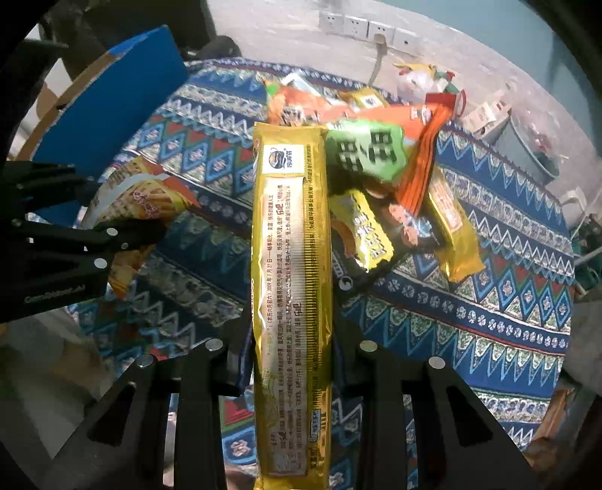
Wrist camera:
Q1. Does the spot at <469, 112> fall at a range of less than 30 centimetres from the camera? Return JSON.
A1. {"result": false}

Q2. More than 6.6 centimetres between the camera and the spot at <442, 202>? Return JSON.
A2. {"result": true}

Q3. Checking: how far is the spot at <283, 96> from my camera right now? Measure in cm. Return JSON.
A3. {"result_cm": 15.5}

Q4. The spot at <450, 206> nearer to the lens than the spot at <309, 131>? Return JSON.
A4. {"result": false}

